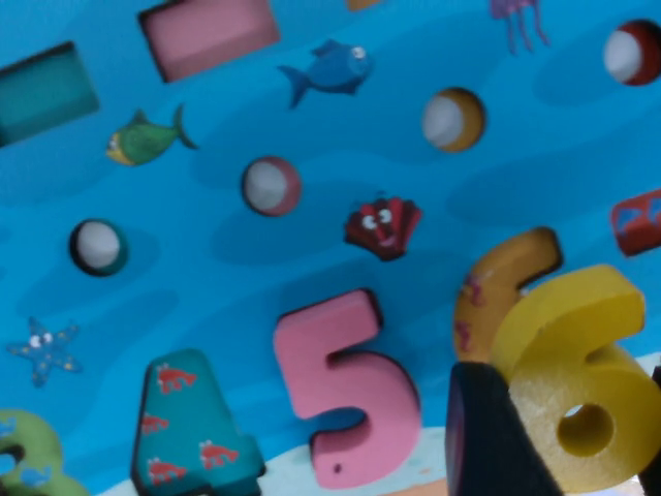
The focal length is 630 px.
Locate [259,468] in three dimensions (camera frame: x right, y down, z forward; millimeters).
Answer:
(-16, 47, 139)

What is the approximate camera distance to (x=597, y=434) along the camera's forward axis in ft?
0.368

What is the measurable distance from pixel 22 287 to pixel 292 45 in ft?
0.243

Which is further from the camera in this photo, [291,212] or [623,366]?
[291,212]

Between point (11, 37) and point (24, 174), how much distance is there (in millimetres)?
26

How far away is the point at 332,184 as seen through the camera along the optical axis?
12.5 cm

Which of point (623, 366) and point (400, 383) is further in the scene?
point (400, 383)

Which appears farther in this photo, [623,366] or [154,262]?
[154,262]

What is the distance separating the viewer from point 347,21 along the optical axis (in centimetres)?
12.0

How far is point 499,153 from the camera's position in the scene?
0.124 m

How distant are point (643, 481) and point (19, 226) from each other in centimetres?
13.0

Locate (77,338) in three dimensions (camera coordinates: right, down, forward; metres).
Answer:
(-0.054, 0.018, 0.133)

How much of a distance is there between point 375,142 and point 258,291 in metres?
0.039

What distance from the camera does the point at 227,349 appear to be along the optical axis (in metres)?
0.133

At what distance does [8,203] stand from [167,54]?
0.145 ft

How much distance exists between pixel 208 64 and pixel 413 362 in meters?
0.073

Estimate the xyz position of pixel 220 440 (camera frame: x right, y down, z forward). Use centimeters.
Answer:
(-2.4, 4.1, 13.7)

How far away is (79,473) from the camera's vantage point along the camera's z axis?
14.0cm

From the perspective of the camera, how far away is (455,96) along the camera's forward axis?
0.123 meters

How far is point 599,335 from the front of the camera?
0.339 ft

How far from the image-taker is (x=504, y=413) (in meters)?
0.093
